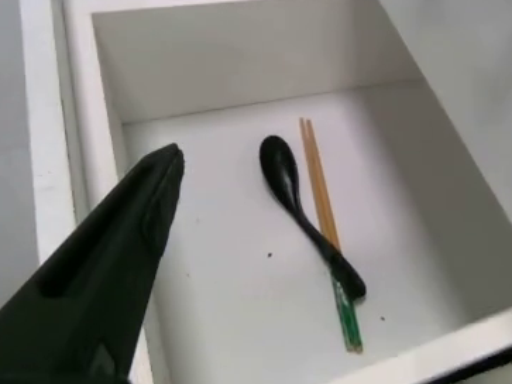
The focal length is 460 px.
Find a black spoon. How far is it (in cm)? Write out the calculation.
Pixel: (278, 161)
Endpoints: (264, 140), (352, 300)
Span in the image = sqrt((352 - 264)**2 + (300 - 140)**2) = 183 px
Physical span ~ 16.9 cm
Depth = focal length * physical span / span in the image = 460 * 16.9 / 183 = 42.5 cm
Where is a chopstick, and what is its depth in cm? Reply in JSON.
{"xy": [312, 154], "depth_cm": 46.5}
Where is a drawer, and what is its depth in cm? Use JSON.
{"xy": [196, 69], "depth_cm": 41.4}
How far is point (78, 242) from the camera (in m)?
0.08
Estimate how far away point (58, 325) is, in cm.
6.7
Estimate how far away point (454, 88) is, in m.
0.28
